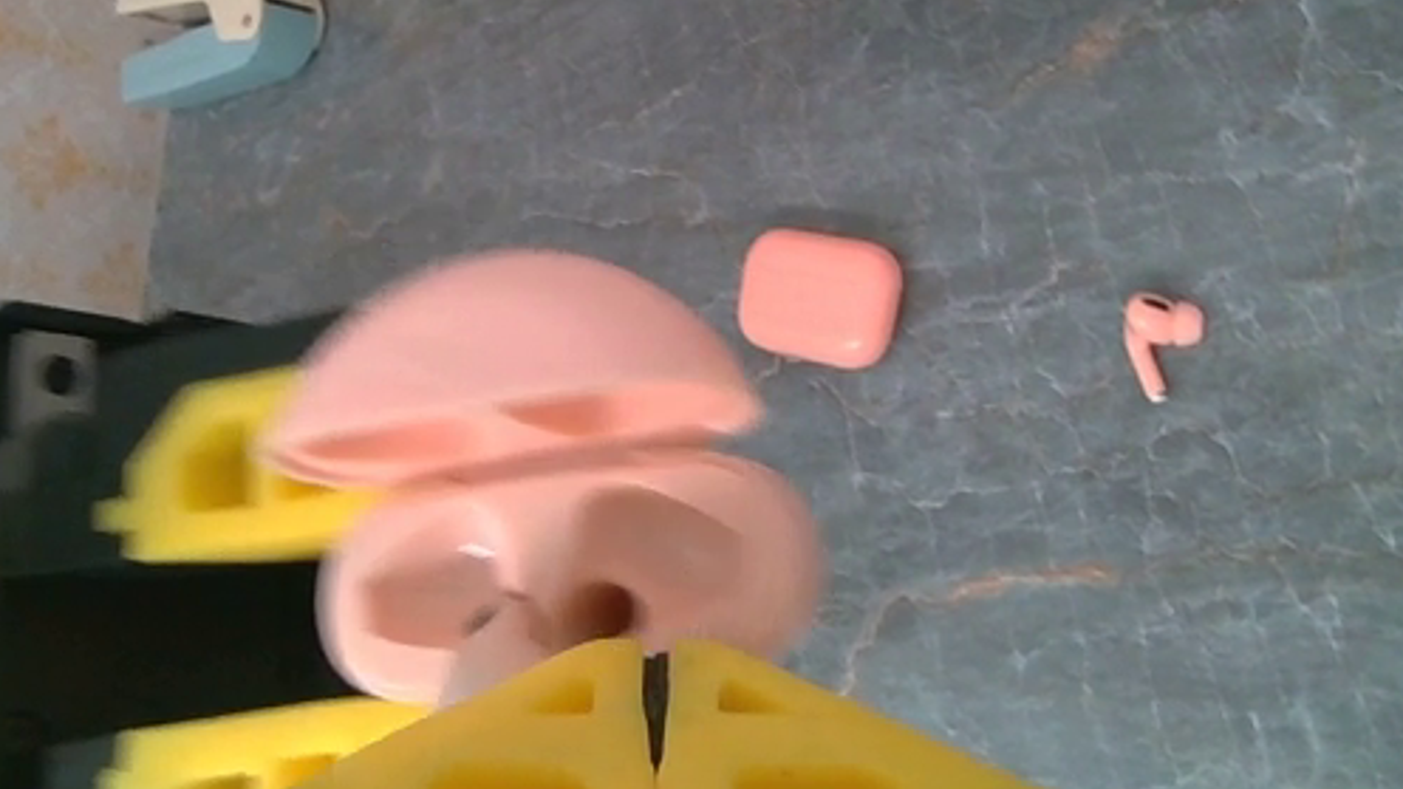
If x runs from the photo's left edge rightward, is the lid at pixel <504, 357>'s x minus the small pale-pink earbud at pixel <1152, 318>'s x positive?
A) yes
B) no
B
If I drag the lid straight away from the small pale-pink earbud at pixel <1152, 318>, which way does it move in the image, left or right?
A) left
B) right
A
